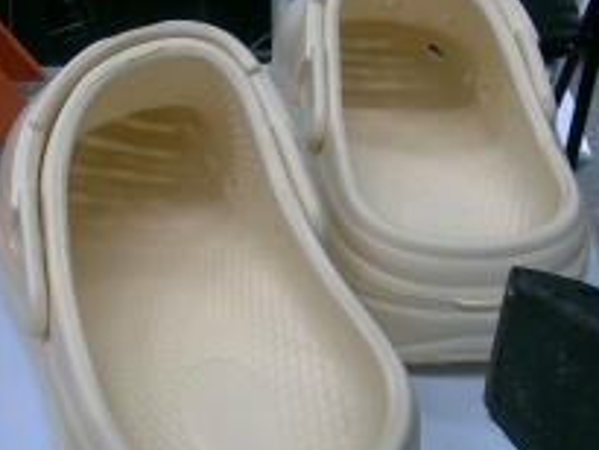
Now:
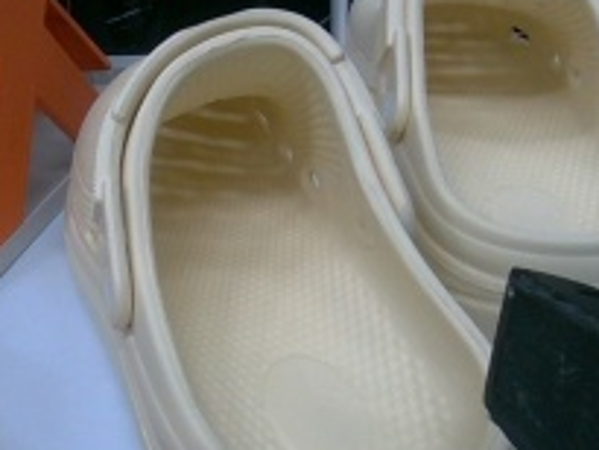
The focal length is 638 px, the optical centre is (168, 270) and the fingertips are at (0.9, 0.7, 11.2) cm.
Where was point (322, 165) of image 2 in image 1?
[243, 174]
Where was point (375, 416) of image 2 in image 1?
[286, 417]
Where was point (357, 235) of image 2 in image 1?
[275, 241]
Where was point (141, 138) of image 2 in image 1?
[59, 146]
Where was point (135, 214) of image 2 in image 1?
[52, 221]
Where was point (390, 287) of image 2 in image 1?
[302, 292]
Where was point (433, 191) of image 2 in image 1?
[346, 199]
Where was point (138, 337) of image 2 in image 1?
[54, 344]
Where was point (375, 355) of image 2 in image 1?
[288, 357]
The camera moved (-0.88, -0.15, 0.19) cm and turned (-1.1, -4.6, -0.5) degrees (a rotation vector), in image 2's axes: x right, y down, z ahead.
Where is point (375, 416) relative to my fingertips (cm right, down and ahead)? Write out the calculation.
In image 1: (286, 417)
Lens distortion: small
Without the rotation = (286, 417) rotated by (1.1, 4.6, 0.5) degrees = (338, 408)
Shift in x = 338 − 375 = -37 px
Pixels from centre = 338 − 168 = 170 px
Depth = (focal length × move right − pixels from centre × move ahead) / shift = (638 × (-0.88) − 170 × 0.19) / (-37) = (-561.44 − 32.3) / (-37) = -593.74 / (-37) = 16.0 cm
Right of the camera = (x − centre x) × depth / focal length = (375 − 168) × 16.0 / 638 = 5.2 cm
Down from the camera = (y − centre y) × depth / focal length = (416 − 270) × 16.0 / 638 = 3.7 cm
Offset = (right, down, depth) − fingertips = (5.2, 3.7, 16.0) − (0.9, 0.7, 11.2) = (4.3, 3.0, 4.8) cm
Would the fingertips close on that exact spot? no
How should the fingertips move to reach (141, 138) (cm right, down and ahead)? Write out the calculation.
In image 1: (59, 146)
Lens distortion: small
Without the rotation = (59, 146) rotated by (1.1, 4.6, 0.5) degrees = (112, 134)
Shift in x = 112 − 141 = -29 px
Pixels from centre = 112 − 168 = -56 px
Depth = (focal length × move right − pixels from centre × move ahead) / shift = (638 × (-0.88) − (-56) × 0.19) / (-29) = (-561.44 − (-10.64)) / (-29) = -550.8 / (-29) = 19.0 cm
Right of the camera = (x − centre x) × depth / focal length = (141 − 168) × 19.0 / 638 = -0.8 cm
Down from the camera = (y − centre y) × depth / focal length = (138 − 270) × 19.0 / 638 = -3.9 cm
Offset = (right, down, depth) − fingertips = (-0.8, -3.9, 19.0) − (0.9, 0.7, 11.2) = (-1.7, -4.6, 7.8) cm
Would the fingertips close on that exact spot? no
